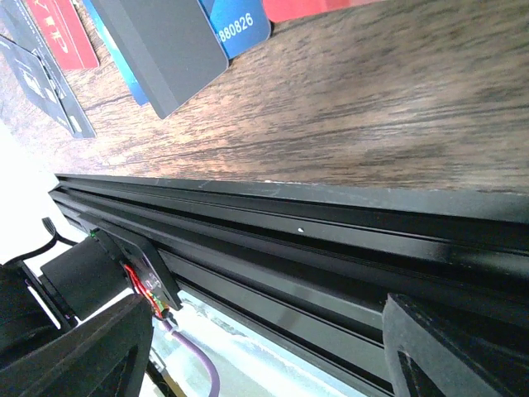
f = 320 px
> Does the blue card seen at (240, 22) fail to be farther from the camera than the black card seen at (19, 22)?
yes
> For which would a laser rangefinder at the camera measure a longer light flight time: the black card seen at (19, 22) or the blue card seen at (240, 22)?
the black card
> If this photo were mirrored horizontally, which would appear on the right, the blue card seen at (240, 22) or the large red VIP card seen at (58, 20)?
the large red VIP card
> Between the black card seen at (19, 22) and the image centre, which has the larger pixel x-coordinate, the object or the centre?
the centre
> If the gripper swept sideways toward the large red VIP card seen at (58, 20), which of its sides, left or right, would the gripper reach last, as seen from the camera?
left
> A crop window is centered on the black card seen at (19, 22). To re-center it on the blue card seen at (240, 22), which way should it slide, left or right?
right
